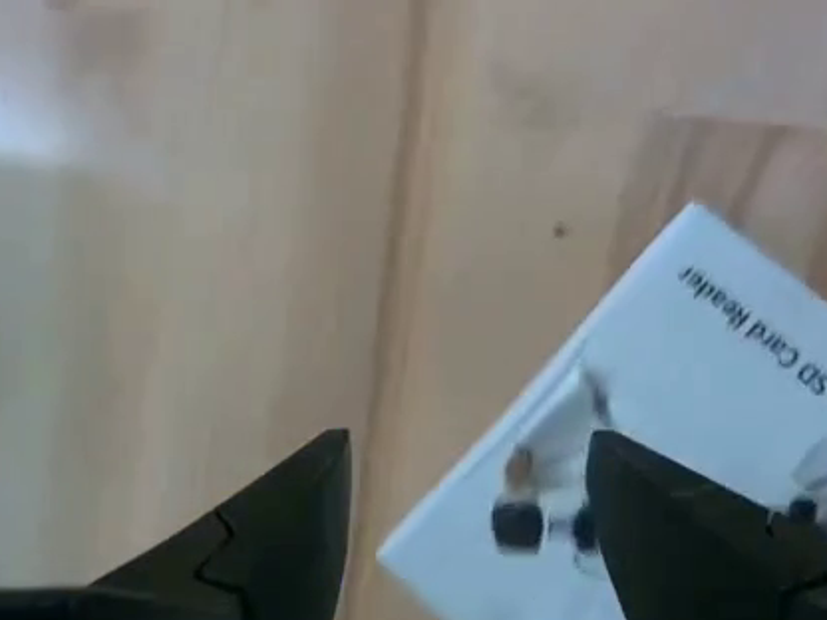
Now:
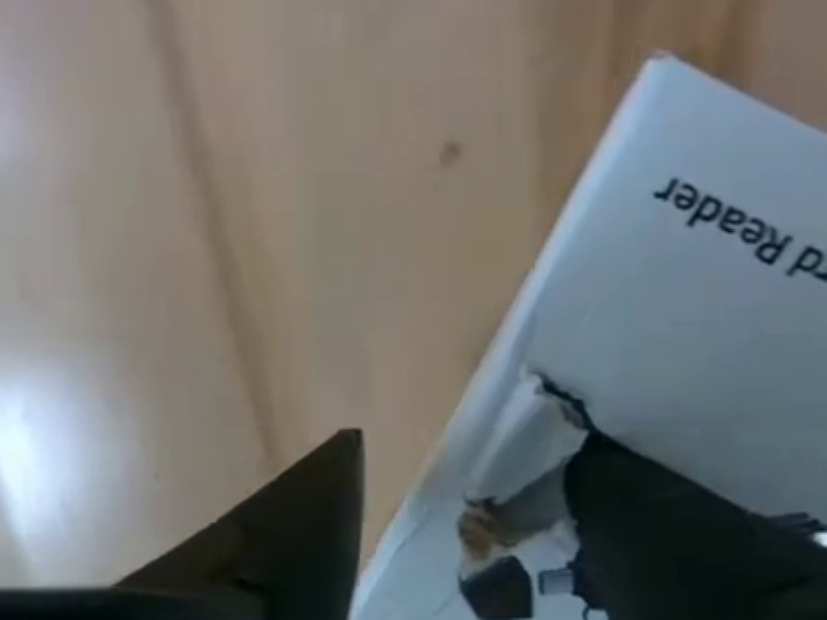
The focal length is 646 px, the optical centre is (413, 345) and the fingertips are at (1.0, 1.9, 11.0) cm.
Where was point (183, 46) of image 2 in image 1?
[418, 131]
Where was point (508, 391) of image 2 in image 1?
[564, 374]
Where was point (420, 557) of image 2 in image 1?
[469, 490]
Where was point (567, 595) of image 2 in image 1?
[566, 542]
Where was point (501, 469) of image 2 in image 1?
[545, 430]
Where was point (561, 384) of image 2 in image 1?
[596, 379]
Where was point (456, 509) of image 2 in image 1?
[507, 452]
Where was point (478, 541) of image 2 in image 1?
[516, 479]
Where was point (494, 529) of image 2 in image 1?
[529, 474]
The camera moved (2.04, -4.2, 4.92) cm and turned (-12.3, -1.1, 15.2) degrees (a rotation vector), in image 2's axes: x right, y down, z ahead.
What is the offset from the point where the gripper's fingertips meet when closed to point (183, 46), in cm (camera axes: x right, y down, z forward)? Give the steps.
In image 1: (418, 131)
Lens distortion: small
Corrected for the turn = (418, 131) rotated by (12.3, 1.1, -15.2) degrees = (350, -30)
Disparity in x = 350 - 183 = 167 px
Pixels from centre = 350 - 413 = -63 px
Depth = (focal length * move right - pixels from centre * move ahead) / disparity = (646 * 2.04 - (-63) * 4.92) / 167 = (1317.84 - (-309.96)) / 167 = 1627.8 / 167 = 9.7 cm
Right of the camera = (x - centre x) * depth / focal length = (183 - 413) * 9.7 / 646 = -3.5 cm
Down from the camera = (y - centre y) * depth / focal length = (46 - 345) * 9.7 / 646 = -4.5 cm
From the fingertips = (right, down, depth) - fingertips = (-3.5, -4.5, 9.7) - (1.0, 1.9, 11.0) = (-4.5, -6.4, -1.3) cm
Is that point where the fingertips would close? no
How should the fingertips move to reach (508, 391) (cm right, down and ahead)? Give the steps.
In image 1: (564, 374)
Lens distortion: small
Corrected for the turn = (564, 374) rotated by (12.3, 1.1, -15.2) degrees = (564, 192)
Disparity in y = 192 - 391 = -199 px
Pixels from centre = 192 - 345 = -153 px
Depth = (focal length * move down - pixels from centre * move ahead) / disparity = (646 * (-4.2) - (-153) * 4.92) / (-199) = (-2713.2 - (-752.76)) / (-199) = -1960.44 / (-199) = 9.9 cm
Right of the camera = (x - centre x) * depth / focal length = (508 - 413) * 9.9 / 646 = 1.5 cm
Down from the camera = (y - centre y) * depth / focal length = (391 - 345) * 9.9 / 646 = 0.7 cm
From the fingertips = (right, down, depth) - fingertips = (1.5, 0.7, 9.9) - (1.0, 1.9, 11.0) = (0.5, -1.2, -1.1) cm
Is that point where the fingertips would close? maybe
